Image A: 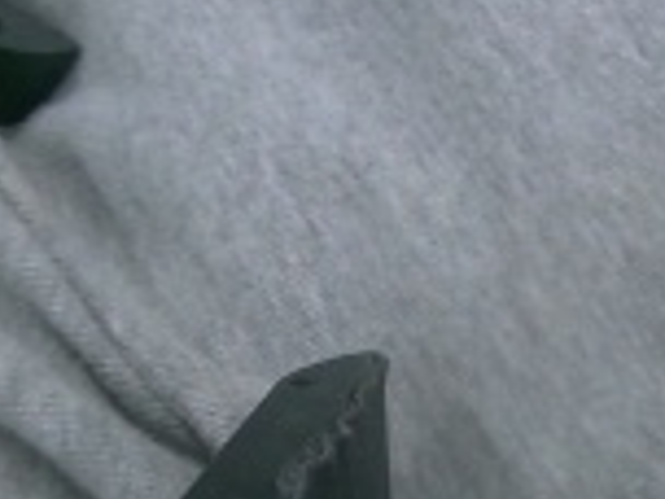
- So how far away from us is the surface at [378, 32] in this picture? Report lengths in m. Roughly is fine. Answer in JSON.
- {"answer_m": 0.15}
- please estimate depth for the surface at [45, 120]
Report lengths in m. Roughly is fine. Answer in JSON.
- {"answer_m": 0.15}
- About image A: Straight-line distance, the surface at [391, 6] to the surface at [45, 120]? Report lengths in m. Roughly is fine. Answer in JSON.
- {"answer_m": 0.05}
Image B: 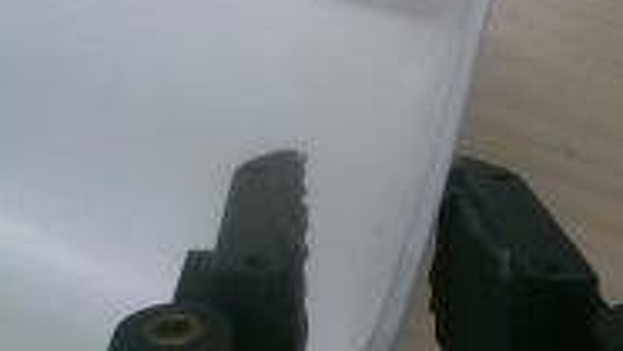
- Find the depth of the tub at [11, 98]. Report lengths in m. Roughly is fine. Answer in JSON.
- {"answer_m": 0.23}
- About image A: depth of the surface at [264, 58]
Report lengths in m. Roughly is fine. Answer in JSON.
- {"answer_m": 0.15}
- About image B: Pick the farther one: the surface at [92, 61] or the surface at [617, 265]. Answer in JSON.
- {"answer": "surface at [92, 61]"}
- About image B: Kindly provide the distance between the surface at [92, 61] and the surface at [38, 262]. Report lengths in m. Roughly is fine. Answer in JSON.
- {"answer_m": 0.07}
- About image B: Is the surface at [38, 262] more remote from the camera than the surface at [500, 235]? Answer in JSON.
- {"answer": true}
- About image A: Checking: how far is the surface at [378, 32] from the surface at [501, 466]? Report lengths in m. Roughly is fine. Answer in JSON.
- {"answer_m": 0.08}
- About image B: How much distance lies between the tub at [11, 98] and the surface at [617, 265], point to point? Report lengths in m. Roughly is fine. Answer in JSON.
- {"answer_m": 0.19}
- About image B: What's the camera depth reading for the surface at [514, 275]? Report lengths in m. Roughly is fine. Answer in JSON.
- {"answer_m": 0.08}
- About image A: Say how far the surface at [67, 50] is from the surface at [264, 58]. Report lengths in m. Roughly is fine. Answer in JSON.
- {"answer_m": 0.03}
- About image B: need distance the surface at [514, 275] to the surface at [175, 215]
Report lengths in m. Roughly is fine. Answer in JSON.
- {"answer_m": 0.14}
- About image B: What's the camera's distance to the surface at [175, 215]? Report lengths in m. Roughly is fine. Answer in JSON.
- {"answer_m": 0.21}
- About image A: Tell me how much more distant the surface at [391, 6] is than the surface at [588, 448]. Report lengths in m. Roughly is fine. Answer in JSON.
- {"answer_m": 0.06}
